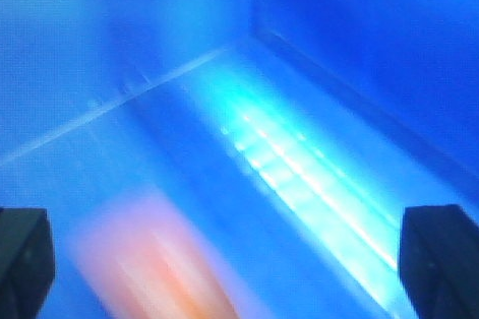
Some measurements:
Give me the fingertip distance to the blue bin at column 364, row 25. Measure in millimetres. Answer in JSON.

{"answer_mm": 266}

